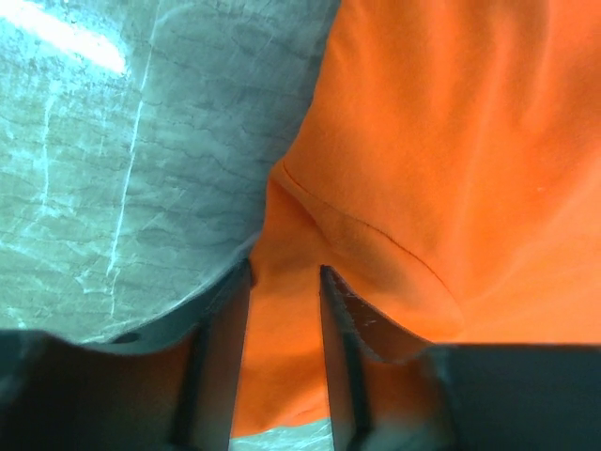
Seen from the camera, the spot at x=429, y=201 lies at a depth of 13.7 cm.
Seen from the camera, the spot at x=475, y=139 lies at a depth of 12.5 cm.
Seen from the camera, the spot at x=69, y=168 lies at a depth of 11.3 cm.
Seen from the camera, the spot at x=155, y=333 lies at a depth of 7.7 cm.
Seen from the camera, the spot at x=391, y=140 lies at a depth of 12.0 cm.
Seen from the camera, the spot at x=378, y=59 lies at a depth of 10.5 cm.
